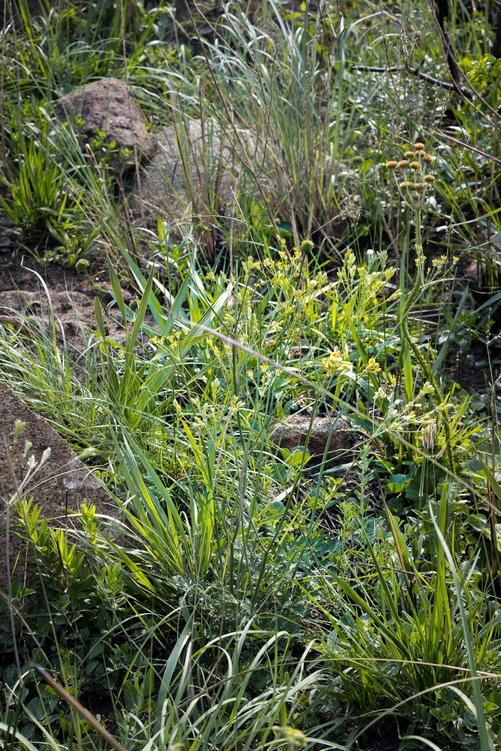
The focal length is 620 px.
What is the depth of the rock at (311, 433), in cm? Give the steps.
Opposite edges: (271, 433), (352, 438)
Actual size ≈ 28.2 cm
Apparent size = sqrt((352 - 271)^2 + (438 - 433)^2) = 81 px
Distance from the camera = focal length * actual size / apparent size = 620 * 28.2 / 81 = 215.9 cm
